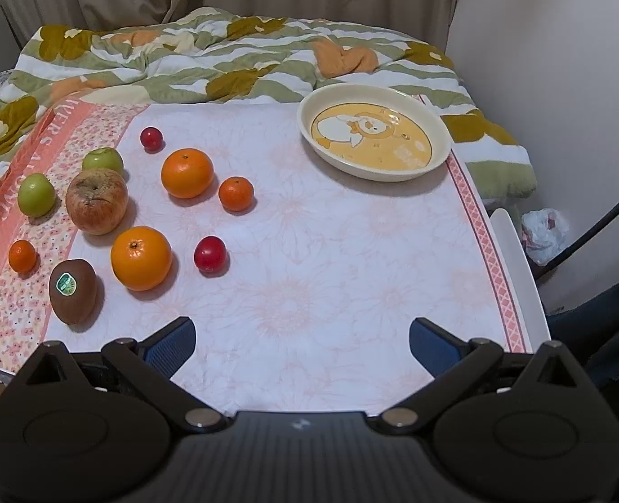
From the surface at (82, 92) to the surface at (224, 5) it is 80 centimeters.
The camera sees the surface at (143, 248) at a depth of 26 centimeters.
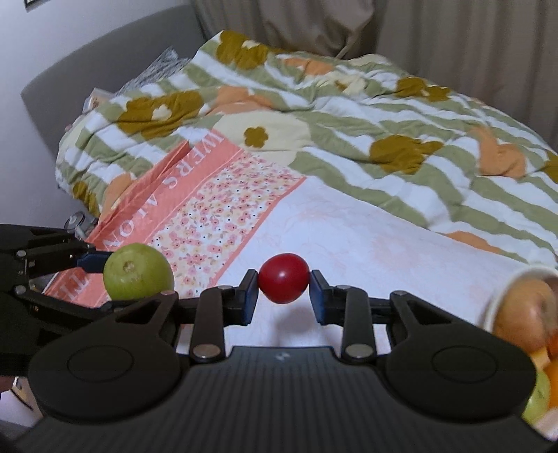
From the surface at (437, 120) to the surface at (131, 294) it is 89 centimeters.
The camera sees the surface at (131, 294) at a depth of 14 centimeters.
